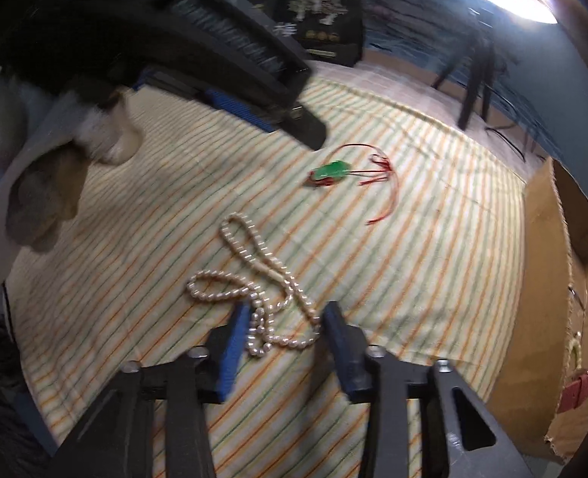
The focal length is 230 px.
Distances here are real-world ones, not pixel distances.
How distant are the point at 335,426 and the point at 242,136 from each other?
0.719 ft

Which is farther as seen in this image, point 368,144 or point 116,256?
point 368,144

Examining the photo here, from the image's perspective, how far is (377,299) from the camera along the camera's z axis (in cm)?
11.9

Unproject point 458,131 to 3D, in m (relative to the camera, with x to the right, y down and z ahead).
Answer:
(0.187, -0.124, 0.197)

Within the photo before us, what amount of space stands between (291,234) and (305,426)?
0.108 m

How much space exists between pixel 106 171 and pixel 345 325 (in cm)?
25.8

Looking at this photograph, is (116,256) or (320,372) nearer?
(320,372)

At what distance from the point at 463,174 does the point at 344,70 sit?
239 mm

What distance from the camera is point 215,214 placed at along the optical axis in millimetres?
148

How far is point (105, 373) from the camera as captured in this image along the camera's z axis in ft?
0.309

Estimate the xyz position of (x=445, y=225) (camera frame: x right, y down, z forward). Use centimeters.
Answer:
(10.8, -1.1, 14.2)

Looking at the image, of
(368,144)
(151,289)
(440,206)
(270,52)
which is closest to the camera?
(270,52)

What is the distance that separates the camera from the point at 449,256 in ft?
0.427

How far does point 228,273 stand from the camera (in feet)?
0.418

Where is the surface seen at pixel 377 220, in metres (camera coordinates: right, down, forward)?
(0.054, -0.012, 0.143)

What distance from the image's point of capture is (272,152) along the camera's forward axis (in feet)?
0.579

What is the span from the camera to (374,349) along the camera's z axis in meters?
0.078

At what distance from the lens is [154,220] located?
0.147 metres

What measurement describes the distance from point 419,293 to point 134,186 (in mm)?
230

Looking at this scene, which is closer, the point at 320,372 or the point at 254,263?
the point at 320,372

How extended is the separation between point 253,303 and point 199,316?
0.032 metres

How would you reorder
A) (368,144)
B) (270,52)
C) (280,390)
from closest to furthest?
(270,52), (280,390), (368,144)

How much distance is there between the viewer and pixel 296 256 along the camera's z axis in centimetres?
13.3
